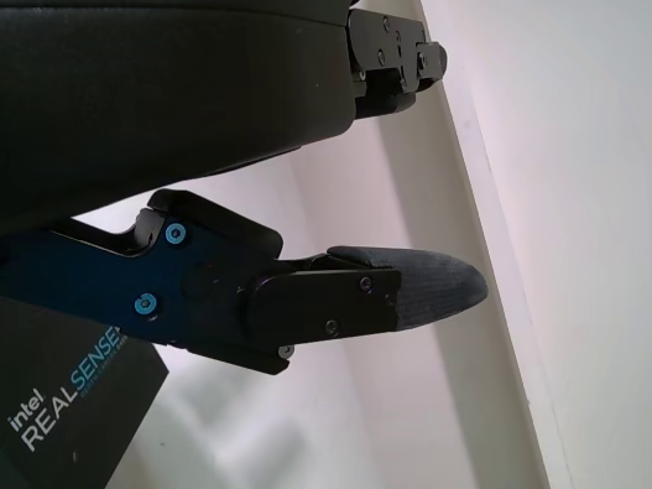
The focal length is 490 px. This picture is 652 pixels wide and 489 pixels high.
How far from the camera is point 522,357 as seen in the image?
0.457 meters

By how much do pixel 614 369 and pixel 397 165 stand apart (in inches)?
11.72

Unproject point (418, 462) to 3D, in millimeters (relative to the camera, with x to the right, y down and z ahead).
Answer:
(103, 242, 554)

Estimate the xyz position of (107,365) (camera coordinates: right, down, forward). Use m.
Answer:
(-0.084, 0.046, 0.183)

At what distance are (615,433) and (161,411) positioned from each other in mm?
460

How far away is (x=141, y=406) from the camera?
197 millimetres

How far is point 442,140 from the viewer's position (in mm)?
515

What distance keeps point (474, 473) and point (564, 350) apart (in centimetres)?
16.6

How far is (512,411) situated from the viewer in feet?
1.713

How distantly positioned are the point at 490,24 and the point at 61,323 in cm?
47.4

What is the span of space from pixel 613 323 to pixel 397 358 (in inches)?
8.48

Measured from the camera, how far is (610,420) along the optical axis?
50.5cm

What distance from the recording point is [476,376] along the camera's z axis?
0.525 meters

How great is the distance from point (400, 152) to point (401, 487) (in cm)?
37.5

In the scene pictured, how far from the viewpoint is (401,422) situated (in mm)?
550

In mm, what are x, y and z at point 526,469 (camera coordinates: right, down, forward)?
(211, 237, 529)

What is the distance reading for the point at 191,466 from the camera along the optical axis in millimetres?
286

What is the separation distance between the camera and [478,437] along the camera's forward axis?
535 millimetres
